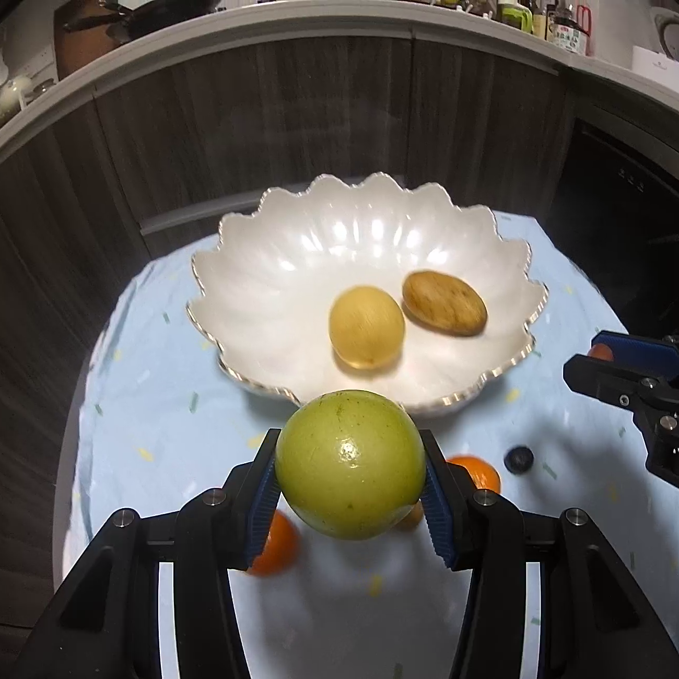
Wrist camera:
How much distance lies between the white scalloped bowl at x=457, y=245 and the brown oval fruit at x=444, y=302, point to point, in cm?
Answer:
I get 9.8 cm.
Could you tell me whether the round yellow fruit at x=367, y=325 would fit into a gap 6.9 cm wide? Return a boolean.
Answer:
true
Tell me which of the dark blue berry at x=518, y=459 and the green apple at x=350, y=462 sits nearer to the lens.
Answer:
Going with the green apple.
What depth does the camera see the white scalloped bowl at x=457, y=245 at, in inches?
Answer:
Depth: 11.8 in.
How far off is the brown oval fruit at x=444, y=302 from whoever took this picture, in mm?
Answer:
Roughly 241 mm from the viewpoint.
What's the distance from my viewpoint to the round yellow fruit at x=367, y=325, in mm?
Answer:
Depth: 207 mm.
